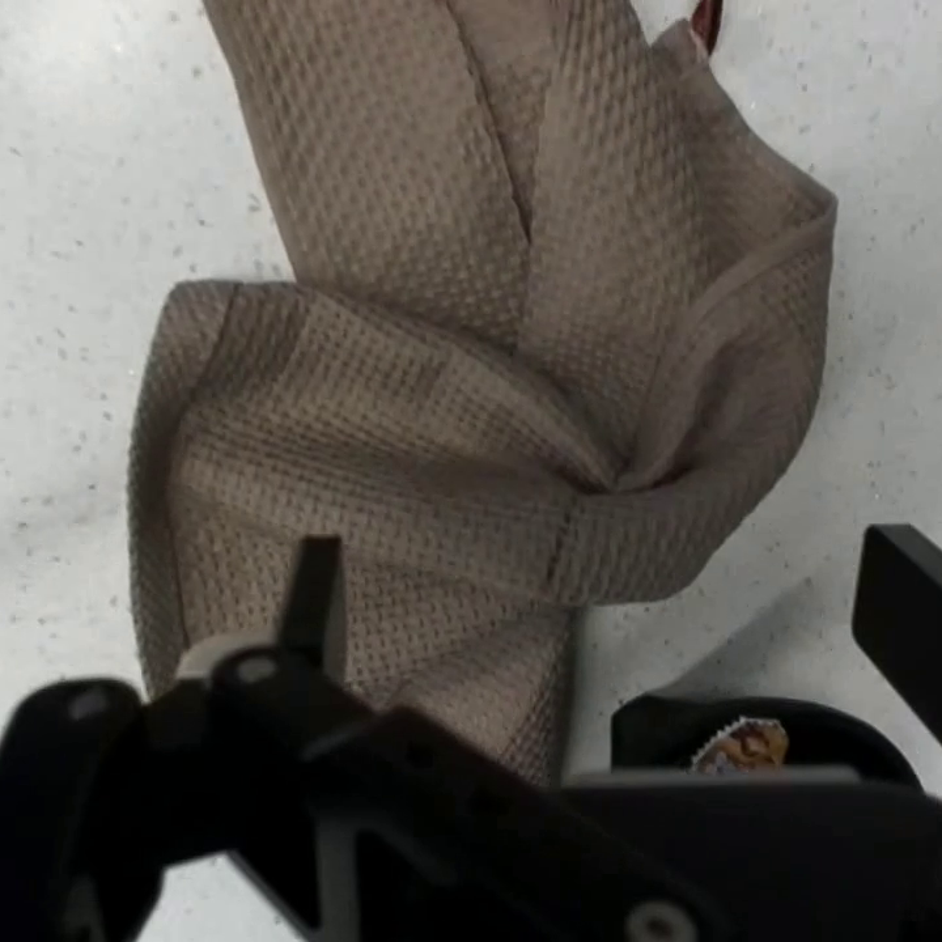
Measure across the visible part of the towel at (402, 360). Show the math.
Actual span ~ 18.1 cm
Opposite edges: (160, 320), (806, 429)
Apparent span = sqrt((806 - 160)**2 + (429 - 320)**2) = 655 px
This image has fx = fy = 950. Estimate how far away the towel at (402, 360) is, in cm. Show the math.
Depth = focal length * actual span / apparent span = 950 * 18.1 / 655 = 26.3 cm
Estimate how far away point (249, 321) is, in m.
0.271
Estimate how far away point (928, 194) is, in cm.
34.5
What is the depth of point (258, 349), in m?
0.277
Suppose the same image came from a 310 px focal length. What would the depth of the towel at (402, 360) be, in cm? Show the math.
Depth = focal length * actual span / apparent span = 310 * 18.1 / 655 = 8.6 cm
